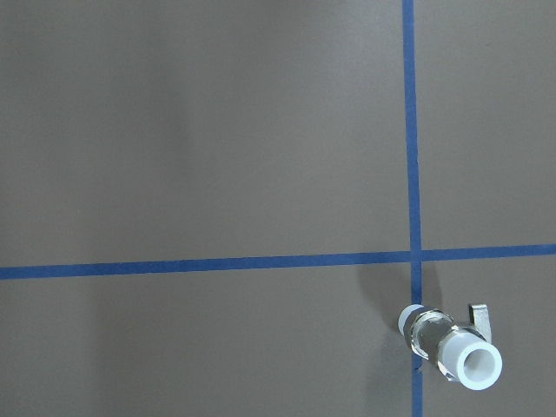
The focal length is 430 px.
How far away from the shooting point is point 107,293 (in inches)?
14.29

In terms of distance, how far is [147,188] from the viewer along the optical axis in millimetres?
365

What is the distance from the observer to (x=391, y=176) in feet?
1.27

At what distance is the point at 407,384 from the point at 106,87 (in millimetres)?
376

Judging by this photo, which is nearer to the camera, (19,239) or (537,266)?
(19,239)

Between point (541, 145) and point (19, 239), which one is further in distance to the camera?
point (541, 145)

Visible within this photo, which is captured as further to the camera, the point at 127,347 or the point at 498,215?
the point at 498,215

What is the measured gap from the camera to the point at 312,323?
15.00 inches

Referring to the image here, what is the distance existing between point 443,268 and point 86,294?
0.32 metres

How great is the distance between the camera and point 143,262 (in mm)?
366

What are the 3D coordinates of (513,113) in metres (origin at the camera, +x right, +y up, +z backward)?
(0.189, 0.090, -0.396)

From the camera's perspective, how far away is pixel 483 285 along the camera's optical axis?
396 mm

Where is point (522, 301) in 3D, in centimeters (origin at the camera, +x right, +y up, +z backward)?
(20.0, -8.7, -40.0)

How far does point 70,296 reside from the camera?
36.0 cm

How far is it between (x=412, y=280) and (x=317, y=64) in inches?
8.38

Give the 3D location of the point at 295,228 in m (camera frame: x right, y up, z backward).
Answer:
(-0.014, -0.017, -0.378)

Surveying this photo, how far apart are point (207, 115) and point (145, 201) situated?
0.09 metres

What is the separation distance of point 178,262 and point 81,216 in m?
0.09

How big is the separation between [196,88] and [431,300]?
0.931ft

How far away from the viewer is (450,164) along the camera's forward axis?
391 mm

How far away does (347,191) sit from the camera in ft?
1.25
